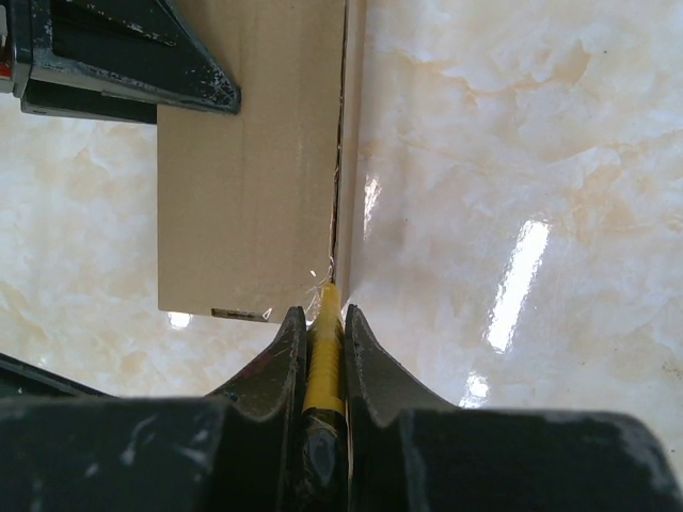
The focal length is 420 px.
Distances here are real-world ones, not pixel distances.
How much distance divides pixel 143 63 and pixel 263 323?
15.8 cm

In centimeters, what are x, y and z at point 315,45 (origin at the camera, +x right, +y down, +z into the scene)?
(-1.2, -9.5, 18.4)

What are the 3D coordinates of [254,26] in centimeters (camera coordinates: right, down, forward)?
(-3.9, -10.6, 18.8)

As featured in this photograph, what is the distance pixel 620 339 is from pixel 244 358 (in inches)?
8.75

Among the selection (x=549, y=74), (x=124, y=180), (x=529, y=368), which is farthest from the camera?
(x=124, y=180)

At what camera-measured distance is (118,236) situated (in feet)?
0.894

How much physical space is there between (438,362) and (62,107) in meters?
0.237

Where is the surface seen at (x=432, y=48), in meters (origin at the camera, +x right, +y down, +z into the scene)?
(0.049, -0.113, 0.223)

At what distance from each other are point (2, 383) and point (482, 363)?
1.116 feet

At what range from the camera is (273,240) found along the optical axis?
200 millimetres

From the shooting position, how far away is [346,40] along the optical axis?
0.602ft

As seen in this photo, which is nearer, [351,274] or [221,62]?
[221,62]

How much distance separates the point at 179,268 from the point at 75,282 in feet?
0.413

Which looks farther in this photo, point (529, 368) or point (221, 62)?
point (529, 368)

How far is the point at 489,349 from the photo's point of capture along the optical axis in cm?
24.3

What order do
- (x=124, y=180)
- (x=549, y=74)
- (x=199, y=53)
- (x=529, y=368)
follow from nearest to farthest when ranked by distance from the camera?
(x=199, y=53) < (x=549, y=74) < (x=529, y=368) < (x=124, y=180)

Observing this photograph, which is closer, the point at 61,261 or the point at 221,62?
the point at 221,62

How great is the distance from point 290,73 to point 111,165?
149 millimetres

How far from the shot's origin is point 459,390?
0.249 metres

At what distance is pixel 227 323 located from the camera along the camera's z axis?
0.881ft

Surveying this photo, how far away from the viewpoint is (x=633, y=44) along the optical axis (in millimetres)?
207

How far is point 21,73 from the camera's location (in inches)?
5.57

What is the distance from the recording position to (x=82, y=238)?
0.277m
